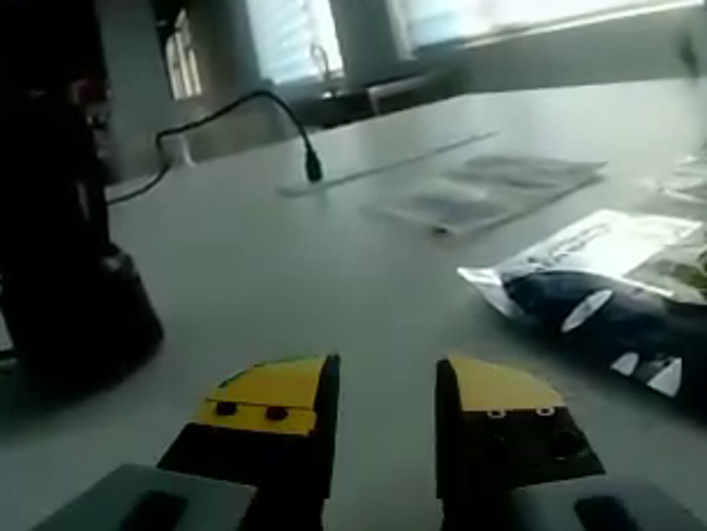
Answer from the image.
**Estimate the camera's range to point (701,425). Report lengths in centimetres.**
12

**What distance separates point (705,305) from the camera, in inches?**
6

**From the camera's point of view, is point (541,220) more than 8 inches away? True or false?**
True

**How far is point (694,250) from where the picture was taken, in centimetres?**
20

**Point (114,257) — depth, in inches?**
9

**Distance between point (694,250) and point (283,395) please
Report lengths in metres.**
0.20

